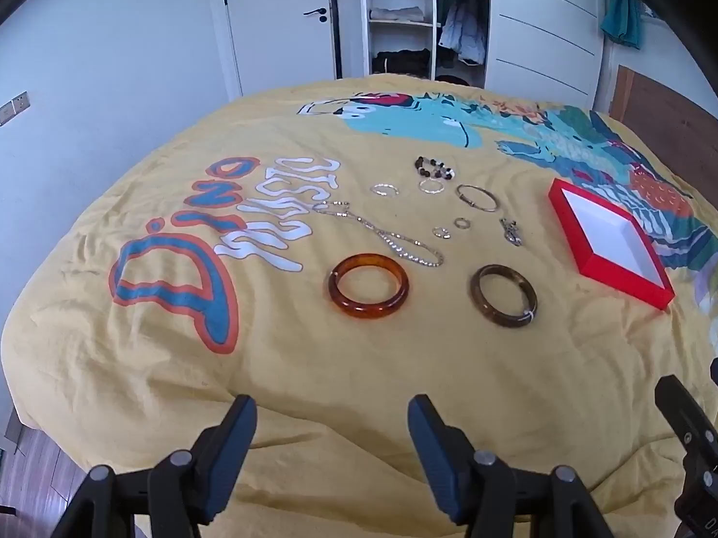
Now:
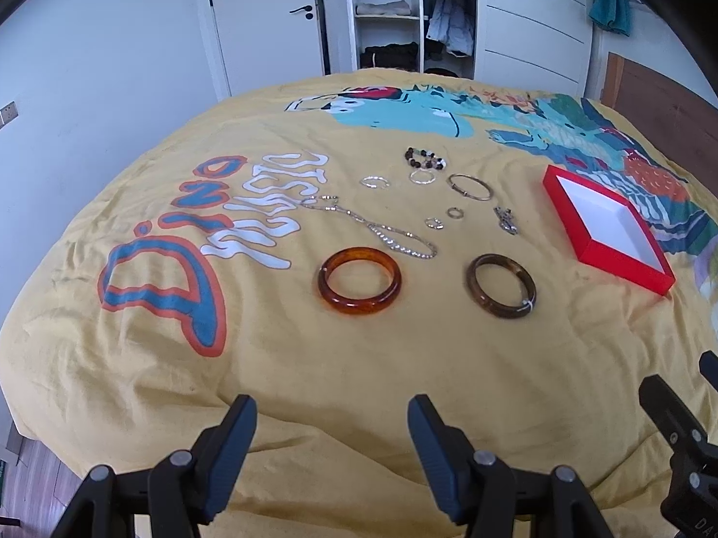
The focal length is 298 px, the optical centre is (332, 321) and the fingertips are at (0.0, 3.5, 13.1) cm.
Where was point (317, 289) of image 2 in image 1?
[327, 293]
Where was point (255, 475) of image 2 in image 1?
[266, 469]
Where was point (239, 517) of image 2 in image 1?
[250, 509]
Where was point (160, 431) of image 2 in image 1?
[173, 424]
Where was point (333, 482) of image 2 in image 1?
[340, 477]
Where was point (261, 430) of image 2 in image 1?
[269, 427]
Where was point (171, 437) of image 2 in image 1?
[184, 430]
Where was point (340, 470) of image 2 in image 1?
[347, 466]
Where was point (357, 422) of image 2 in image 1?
[363, 421]
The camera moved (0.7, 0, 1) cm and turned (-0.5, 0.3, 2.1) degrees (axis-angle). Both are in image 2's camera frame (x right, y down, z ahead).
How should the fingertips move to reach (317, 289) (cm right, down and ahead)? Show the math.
Match in image 1: (327, 293)
Lens distortion: small
With the camera's turn undone = (327, 293) rotated by (0.5, -0.3, -2.1) degrees = (324, 291)
Shift in x = 324 − 317 = 7 px, too small to triangulate
Depth ≈ 26.2 cm
Right of the camera = (x − centre x) × depth / focal length = (317 − 332) × 26.2 / 298 = -1.3 cm
Down from the camera = (y − centre y) × depth / focal length = (289 − 321) × 26.2 / 298 = -2.8 cm
From the fingertips = (right, down, depth) − fingertips = (-1.3, -2.8, 26.2) − (0.0, 3.5, 13.1) = (-1.3, -6.3, 13.1) cm
Would closing now pinch that exact spot? no
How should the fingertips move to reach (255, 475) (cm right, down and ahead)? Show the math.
Match in image 1: (266, 469)
Lens distortion: too large to triangulate
Depth ≈ 15.9 cm
Right of the camera ≈ -4.7 cm
Down from the camera ≈ 9.3 cm
From the fingertips = (right, down, depth) − fingertips = (-4.7, 9.3, 15.9) − (0.0, 3.5, 13.1) = (-4.7, 5.8, 2.8) cm
Would closing now pinch that exact spot? no
